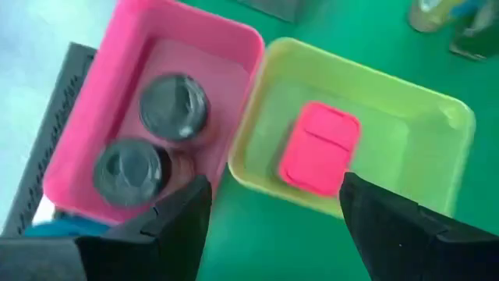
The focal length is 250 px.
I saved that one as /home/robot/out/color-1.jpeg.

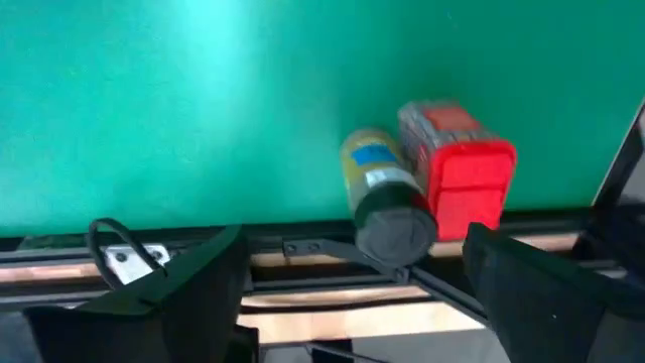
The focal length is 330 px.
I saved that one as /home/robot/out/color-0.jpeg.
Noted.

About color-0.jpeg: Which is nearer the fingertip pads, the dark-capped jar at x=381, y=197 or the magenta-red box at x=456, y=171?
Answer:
the dark-capped jar
